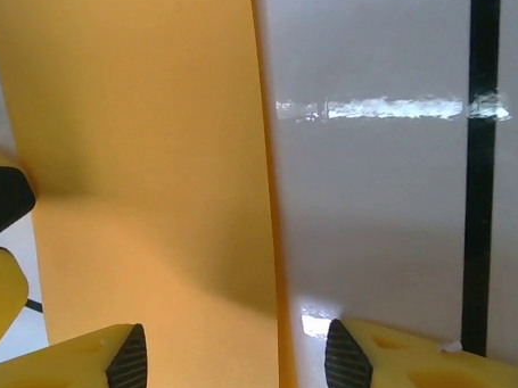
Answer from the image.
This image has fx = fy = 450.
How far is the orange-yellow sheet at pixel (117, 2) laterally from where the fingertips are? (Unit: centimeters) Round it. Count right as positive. -3
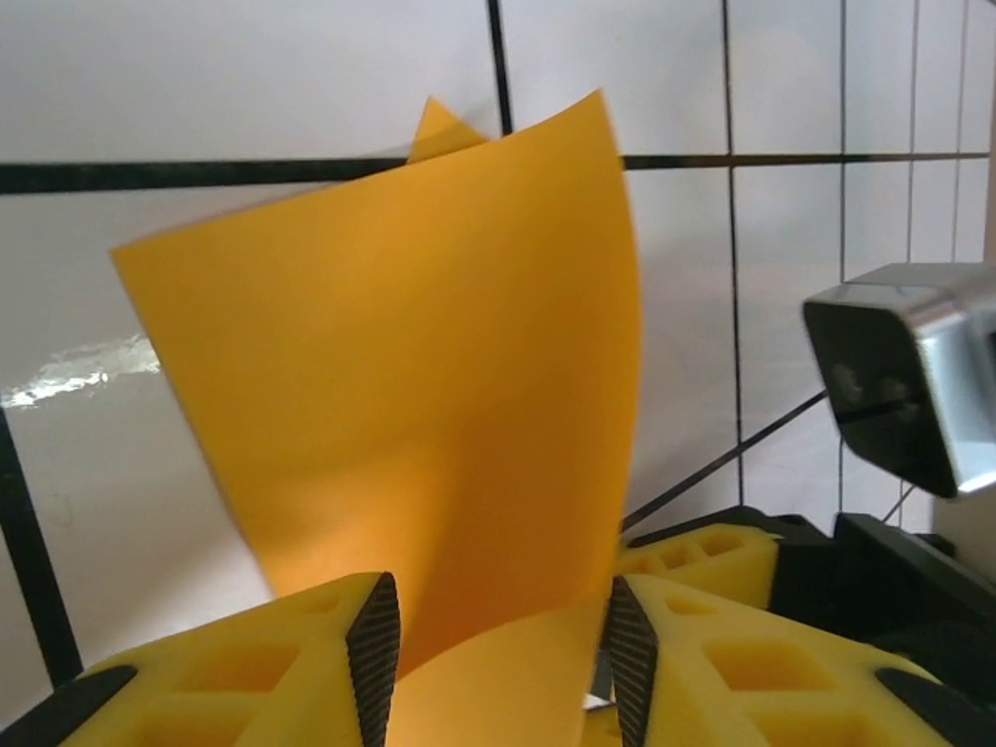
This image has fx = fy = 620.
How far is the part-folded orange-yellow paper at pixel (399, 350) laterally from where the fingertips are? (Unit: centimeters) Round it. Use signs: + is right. -2
